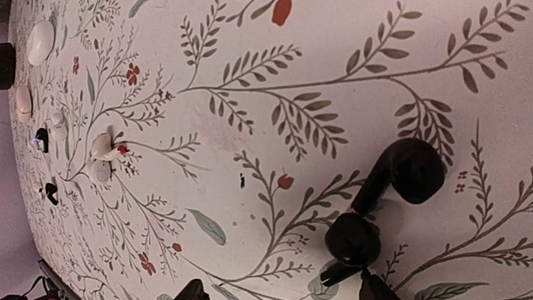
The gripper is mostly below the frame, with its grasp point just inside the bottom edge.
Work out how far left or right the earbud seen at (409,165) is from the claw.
32 mm right.
